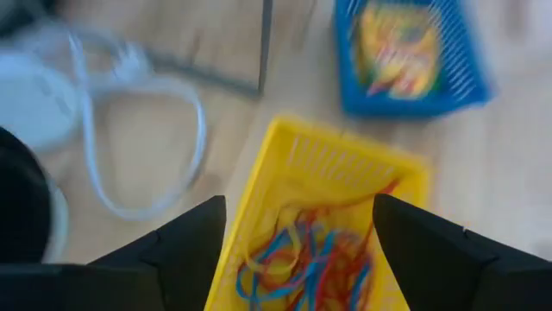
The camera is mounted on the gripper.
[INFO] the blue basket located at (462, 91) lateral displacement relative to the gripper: Right: 15 centimetres
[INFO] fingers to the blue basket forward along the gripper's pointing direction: 14 centimetres
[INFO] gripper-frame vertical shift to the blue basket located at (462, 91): Up: 3 centimetres
